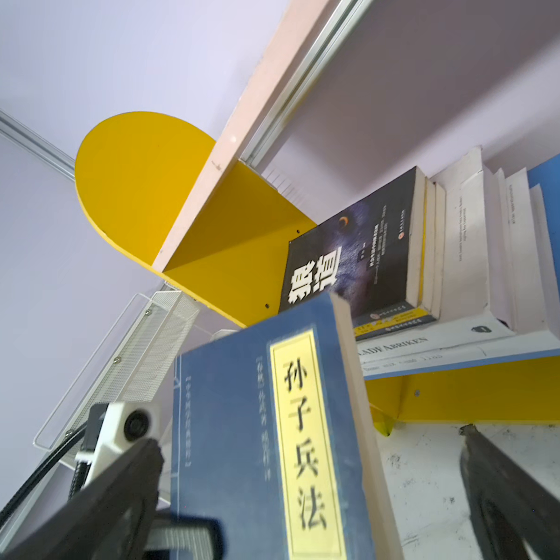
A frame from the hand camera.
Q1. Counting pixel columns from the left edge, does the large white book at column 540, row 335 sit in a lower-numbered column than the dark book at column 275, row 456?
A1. no

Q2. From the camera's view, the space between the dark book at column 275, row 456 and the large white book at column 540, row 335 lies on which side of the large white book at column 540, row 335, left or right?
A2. left

